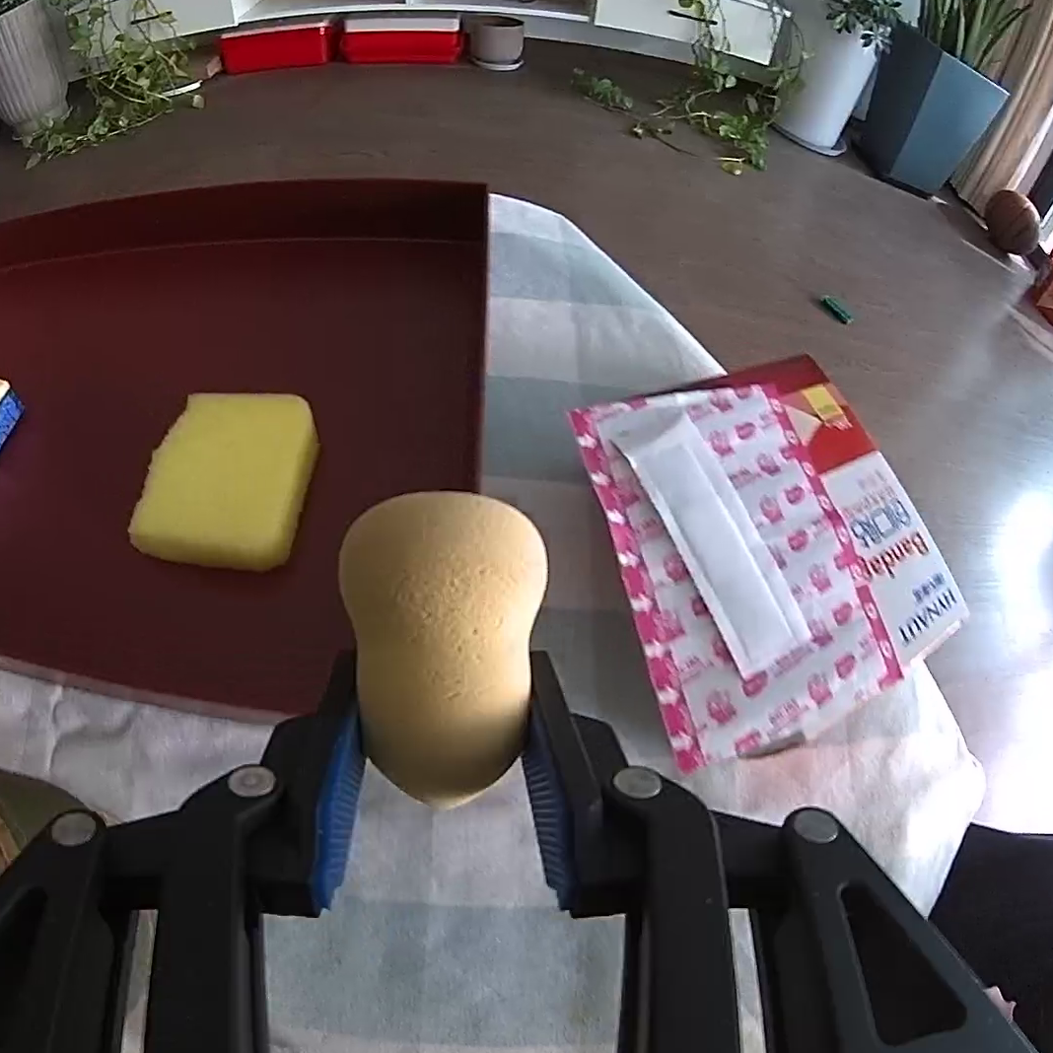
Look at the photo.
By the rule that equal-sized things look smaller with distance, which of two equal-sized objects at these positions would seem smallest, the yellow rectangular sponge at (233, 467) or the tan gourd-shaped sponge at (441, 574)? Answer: The yellow rectangular sponge
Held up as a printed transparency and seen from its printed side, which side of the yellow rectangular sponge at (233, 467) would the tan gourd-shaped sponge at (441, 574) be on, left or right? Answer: Right
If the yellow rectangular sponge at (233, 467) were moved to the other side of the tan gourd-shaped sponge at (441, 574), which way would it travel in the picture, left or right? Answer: Right
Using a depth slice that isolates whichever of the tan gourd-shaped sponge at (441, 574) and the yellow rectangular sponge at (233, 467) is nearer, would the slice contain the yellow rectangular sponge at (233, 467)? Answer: No
